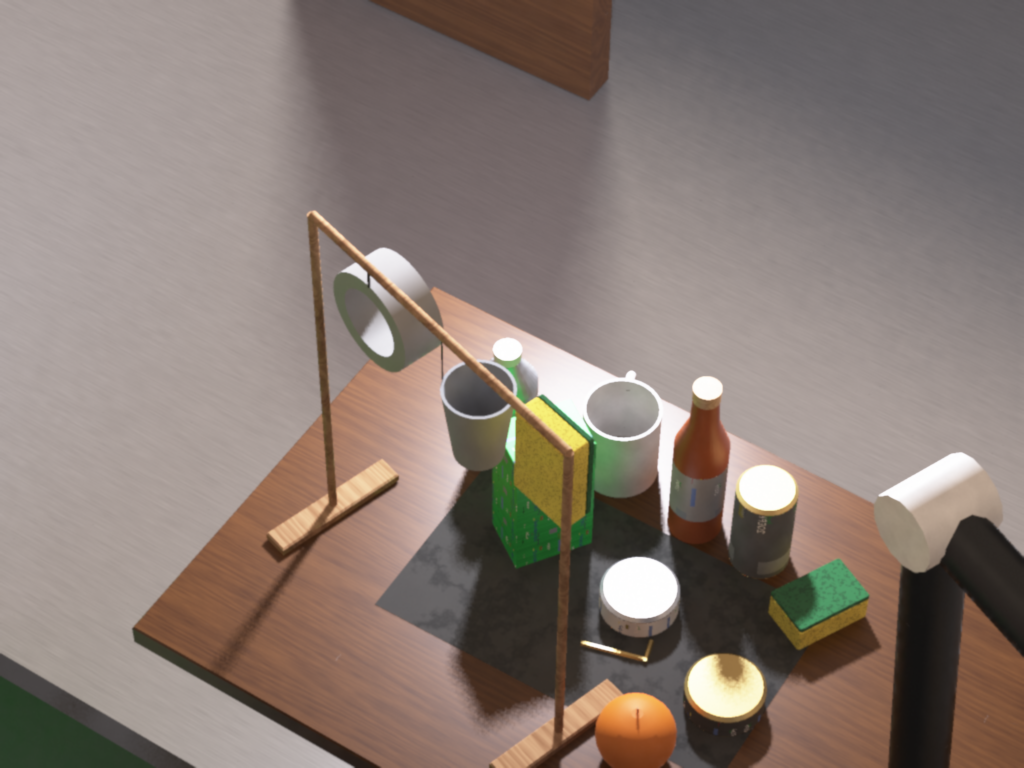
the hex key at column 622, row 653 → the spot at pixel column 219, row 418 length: 1.40 m
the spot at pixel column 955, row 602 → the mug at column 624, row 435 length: 0.78 m
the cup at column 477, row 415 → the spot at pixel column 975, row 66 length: 2.22 m
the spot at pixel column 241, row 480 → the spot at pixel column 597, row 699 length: 1.34 m
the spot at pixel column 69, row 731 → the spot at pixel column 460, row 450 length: 0.45 m
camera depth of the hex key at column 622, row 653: 2.87 m
